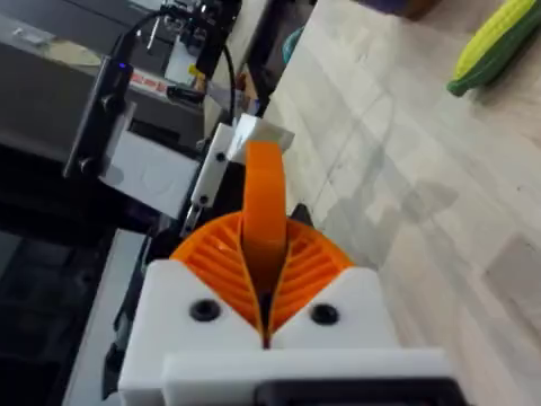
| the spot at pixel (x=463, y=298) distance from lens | 30.7 cm |
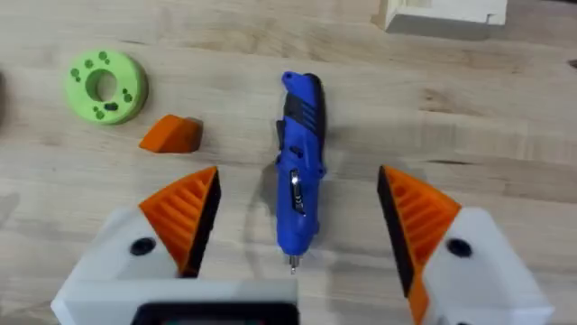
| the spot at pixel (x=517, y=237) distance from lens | 39.0 cm |
